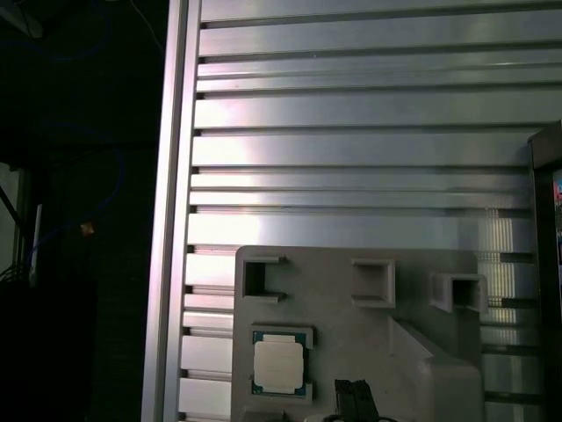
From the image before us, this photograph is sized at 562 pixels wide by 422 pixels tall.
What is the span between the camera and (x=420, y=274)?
306mm

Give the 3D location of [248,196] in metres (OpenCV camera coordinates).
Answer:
(-0.032, -0.019, 0.339)

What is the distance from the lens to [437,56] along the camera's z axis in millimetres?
326

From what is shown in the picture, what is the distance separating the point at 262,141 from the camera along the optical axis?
0.34 m

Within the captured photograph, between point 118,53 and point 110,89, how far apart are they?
0.14 metres

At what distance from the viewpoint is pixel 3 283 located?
40.19 inches

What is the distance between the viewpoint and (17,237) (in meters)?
1.08

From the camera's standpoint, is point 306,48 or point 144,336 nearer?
point 306,48

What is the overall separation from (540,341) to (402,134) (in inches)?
8.29

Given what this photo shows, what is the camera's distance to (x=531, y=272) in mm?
300

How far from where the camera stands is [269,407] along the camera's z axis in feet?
1.01

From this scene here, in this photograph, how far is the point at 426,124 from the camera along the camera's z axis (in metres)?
0.32

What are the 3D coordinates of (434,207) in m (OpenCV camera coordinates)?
(0.139, -0.008, 0.316)

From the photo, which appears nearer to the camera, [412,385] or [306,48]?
[412,385]

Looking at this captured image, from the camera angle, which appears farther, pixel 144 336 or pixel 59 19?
pixel 59 19

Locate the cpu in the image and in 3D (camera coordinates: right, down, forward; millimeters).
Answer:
(279, 362), at (-2, 127, 300)

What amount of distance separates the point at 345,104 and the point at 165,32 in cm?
120.7

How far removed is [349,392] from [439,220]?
0.23 metres
